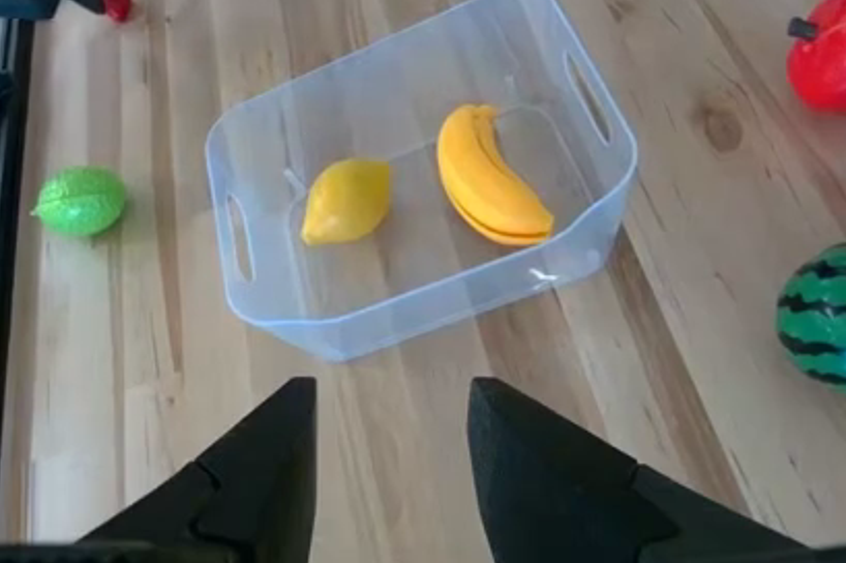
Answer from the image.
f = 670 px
Question: To stop the green fruit @ column 83, row 195 from being pushed sideways into the banana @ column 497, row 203, which side of the green fruit @ column 83, row 195 should a stopper go on, right or left, as the camera sees it?
Answer: right

Question: Facing the camera, which way do I nudge the banana so it gets nearer the yellow lemon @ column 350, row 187, my left or right?
Answer: right

Question: Cropping away the half of the image with the green fruit @ column 83, row 195, which half would be kept, left or right?
Answer: right

